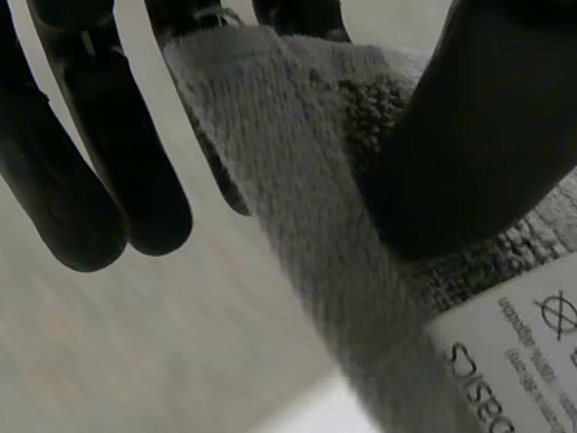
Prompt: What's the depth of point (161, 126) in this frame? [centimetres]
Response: 58.3

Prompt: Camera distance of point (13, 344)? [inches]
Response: 20.2

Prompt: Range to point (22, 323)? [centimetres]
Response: 51.8

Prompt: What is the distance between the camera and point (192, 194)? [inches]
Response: 23.0

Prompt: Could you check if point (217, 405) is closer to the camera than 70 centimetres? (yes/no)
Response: yes

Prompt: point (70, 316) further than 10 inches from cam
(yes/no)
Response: yes

